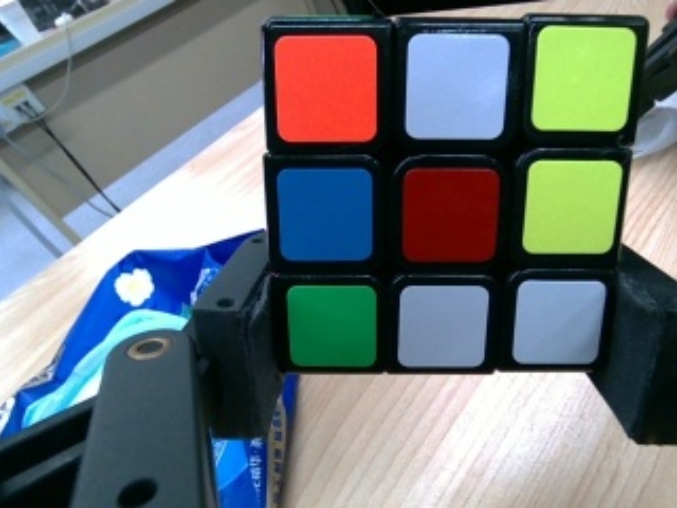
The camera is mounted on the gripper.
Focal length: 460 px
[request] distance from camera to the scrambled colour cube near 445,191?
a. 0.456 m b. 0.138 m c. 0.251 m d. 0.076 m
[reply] d
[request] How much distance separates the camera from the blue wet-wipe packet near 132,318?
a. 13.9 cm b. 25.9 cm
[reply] b
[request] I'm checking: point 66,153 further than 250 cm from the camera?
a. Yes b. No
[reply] b
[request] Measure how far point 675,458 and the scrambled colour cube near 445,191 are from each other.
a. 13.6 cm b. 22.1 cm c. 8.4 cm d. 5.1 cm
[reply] a
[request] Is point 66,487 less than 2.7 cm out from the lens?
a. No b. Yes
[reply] a
